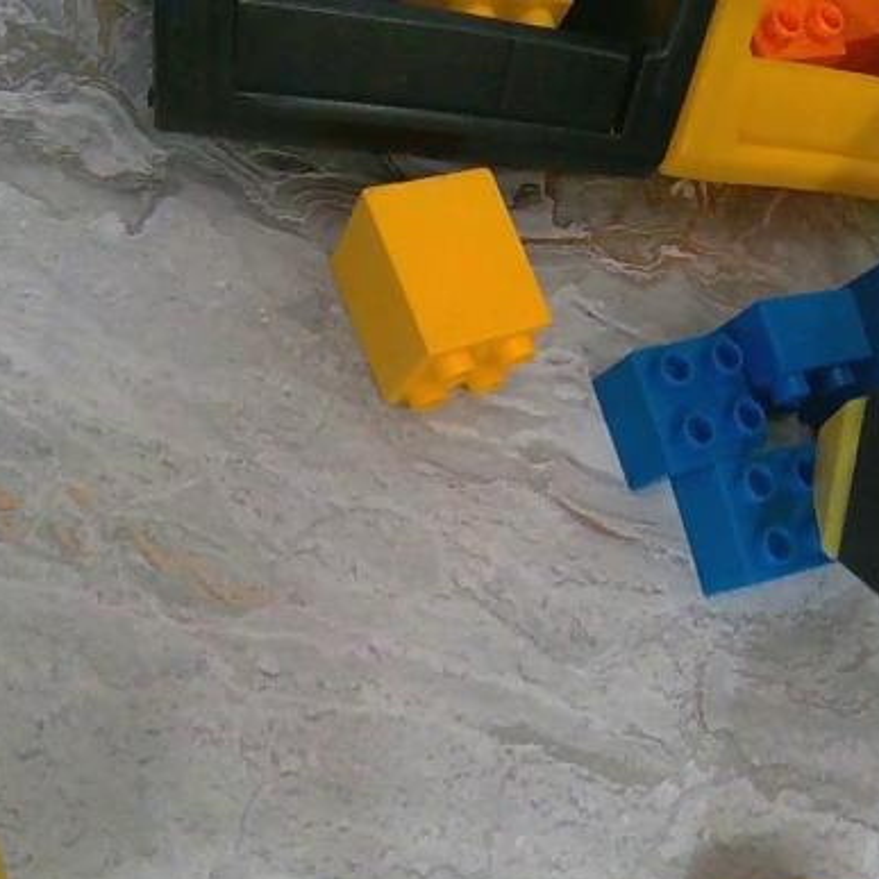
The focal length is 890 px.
A vertical partition drawn in the image halfway between the blue brick at (746, 505) and the yellow cube at (432, 266) splits the picture in two. Which part holds the yellow cube at (432, 266): left or right?
Answer: Left
If a plate must go to the right of both the yellow cube at (432, 266) and the blue brick at (746, 505) in the image, which one must it go beside, the yellow cube at (432, 266) or the blue brick at (746, 505)?
Answer: The blue brick
Say someone nudges the yellow-orange bin at (766, 123) straight away from the middle of the picture. Would it slide right or left?
Answer: Right
